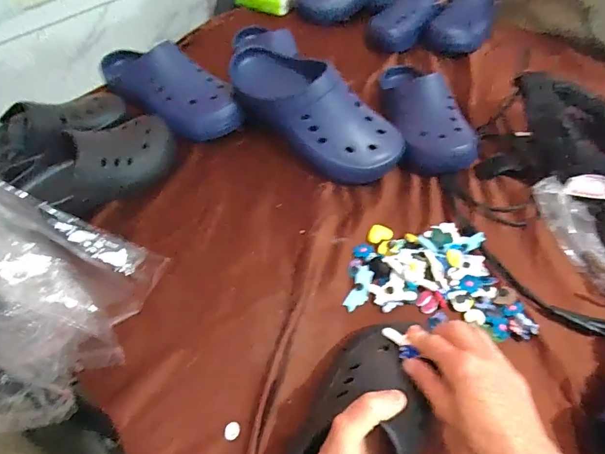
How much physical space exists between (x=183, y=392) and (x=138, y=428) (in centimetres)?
5.2

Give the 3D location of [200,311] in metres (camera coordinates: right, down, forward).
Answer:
(-0.127, 0.105, 0.458)

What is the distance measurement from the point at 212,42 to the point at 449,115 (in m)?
0.545

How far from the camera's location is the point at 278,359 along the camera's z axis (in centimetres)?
42.0

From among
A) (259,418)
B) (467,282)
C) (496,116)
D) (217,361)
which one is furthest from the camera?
(496,116)

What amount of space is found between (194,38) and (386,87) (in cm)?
45.5

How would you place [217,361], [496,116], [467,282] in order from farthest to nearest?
[496,116] → [467,282] → [217,361]

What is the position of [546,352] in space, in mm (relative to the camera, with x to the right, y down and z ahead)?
(281, 145, 450)

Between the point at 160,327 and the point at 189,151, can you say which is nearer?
the point at 160,327

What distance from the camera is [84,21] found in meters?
1.371

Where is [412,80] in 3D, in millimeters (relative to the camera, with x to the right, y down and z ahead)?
(175, -236, 614)

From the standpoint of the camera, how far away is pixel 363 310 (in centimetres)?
47.0

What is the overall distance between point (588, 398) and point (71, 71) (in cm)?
173.2

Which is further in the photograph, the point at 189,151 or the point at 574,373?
the point at 189,151

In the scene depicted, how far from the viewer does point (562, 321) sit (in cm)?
47.1

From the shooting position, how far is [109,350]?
0.407 metres

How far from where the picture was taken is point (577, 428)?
0.407 metres

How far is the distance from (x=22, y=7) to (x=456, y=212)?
150.2cm

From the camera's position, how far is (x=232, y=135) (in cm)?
65.2

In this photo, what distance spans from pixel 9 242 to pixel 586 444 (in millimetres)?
654

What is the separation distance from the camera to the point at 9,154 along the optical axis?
0.488 meters

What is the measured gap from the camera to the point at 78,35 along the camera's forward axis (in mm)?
1368

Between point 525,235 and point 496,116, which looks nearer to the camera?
point 525,235
